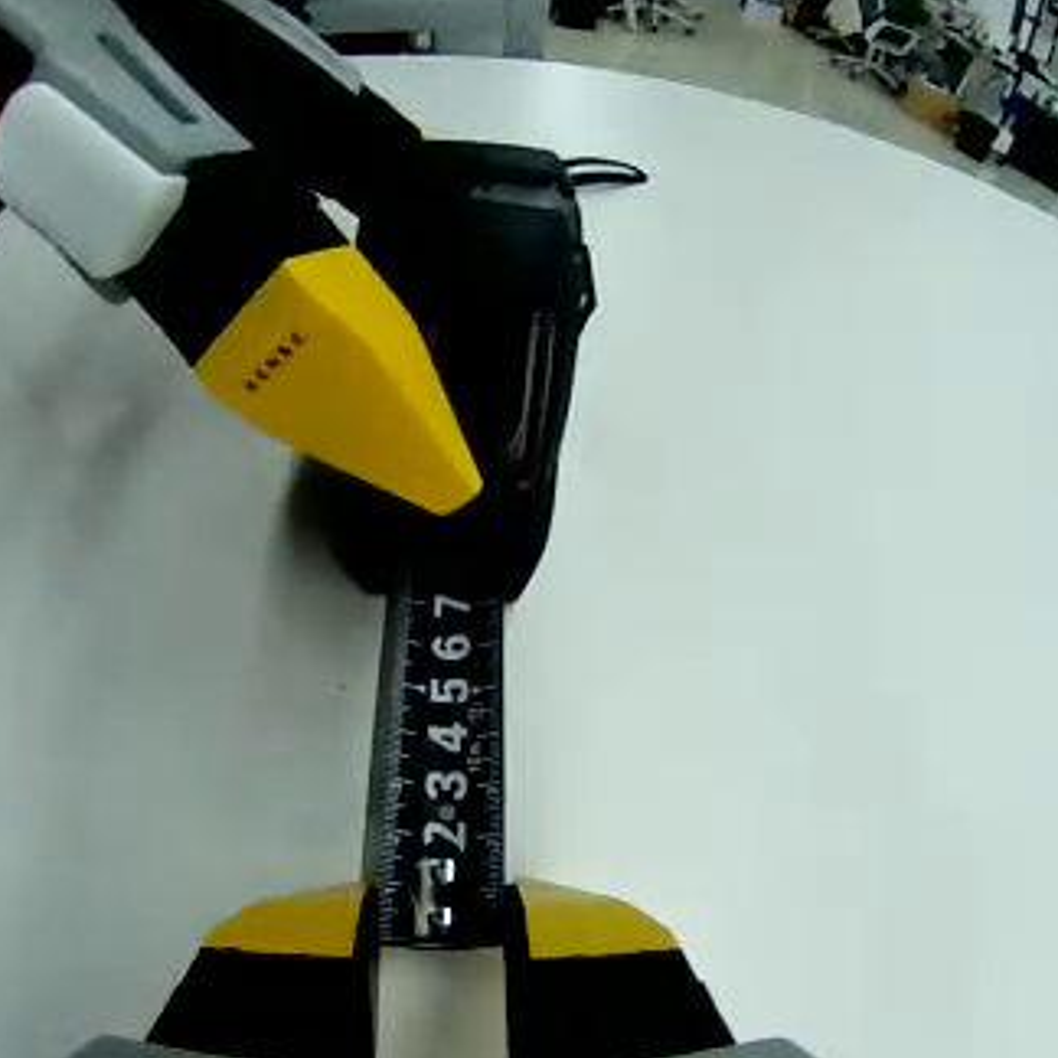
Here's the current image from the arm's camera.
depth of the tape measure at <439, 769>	11.8cm
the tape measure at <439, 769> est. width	2.3cm
